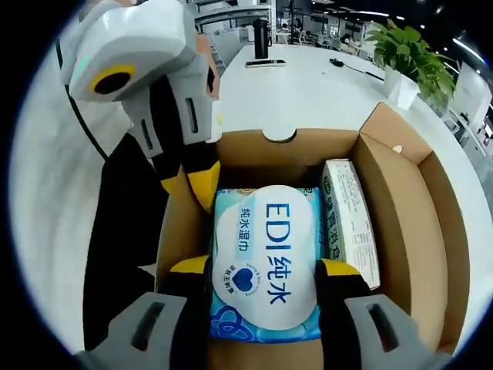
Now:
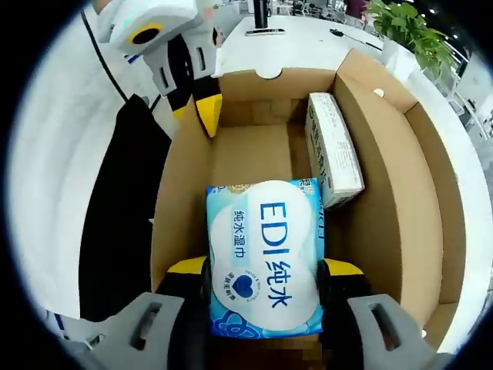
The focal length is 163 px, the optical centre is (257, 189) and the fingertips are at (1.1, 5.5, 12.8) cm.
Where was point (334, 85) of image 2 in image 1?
[355, 149]
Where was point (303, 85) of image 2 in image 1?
[319, 150]
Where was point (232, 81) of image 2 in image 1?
[232, 142]
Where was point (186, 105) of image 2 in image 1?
[175, 175]
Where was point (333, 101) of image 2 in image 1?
[352, 171]
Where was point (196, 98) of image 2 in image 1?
[187, 170]
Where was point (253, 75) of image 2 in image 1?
[260, 136]
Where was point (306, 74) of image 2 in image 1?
[323, 136]
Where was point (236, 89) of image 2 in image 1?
[237, 153]
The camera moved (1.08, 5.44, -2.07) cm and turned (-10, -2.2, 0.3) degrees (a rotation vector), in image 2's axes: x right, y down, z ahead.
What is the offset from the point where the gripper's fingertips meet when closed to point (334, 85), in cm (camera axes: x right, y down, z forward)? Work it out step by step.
Same point in image 1: (355, 149)
Lens distortion: too large to triangulate
Depth ≈ 13.9 cm
Right of the camera ≈ 8.5 cm
Down from the camera ≈ -11.4 cm
From the fingertips = (right, down, depth) - fingertips = (8.5, -11.4, 13.9) - (1.1, 5.5, 12.8) = (7.4, -16.9, 1.1) cm
Between the fingers? no
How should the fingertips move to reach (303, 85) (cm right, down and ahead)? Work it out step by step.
Same point in image 1: (319, 150)
Lens distortion: too large to triangulate
Depth ≈ 14.7 cm
Right of the camera ≈ 4.9 cm
Down from the camera ≈ -11.2 cm
From the fingertips = (right, down, depth) - fingertips = (4.9, -11.2, 14.7) - (1.1, 5.5, 12.8) = (3.8, -16.7, 1.9) cm
Between the fingers? no
